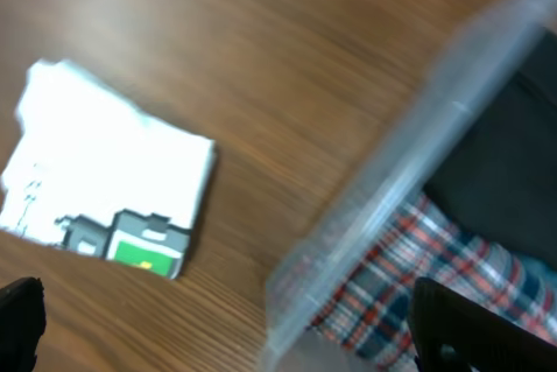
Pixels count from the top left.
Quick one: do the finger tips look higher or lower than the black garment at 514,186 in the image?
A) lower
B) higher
A) lower
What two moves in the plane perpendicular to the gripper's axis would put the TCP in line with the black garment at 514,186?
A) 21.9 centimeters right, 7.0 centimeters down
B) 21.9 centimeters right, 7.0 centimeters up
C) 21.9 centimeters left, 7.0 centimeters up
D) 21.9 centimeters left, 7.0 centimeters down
A) 21.9 centimeters right, 7.0 centimeters down
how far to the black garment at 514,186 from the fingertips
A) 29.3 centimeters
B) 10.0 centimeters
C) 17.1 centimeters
A) 29.3 centimeters
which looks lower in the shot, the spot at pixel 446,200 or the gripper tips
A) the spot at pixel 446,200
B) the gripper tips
B) the gripper tips
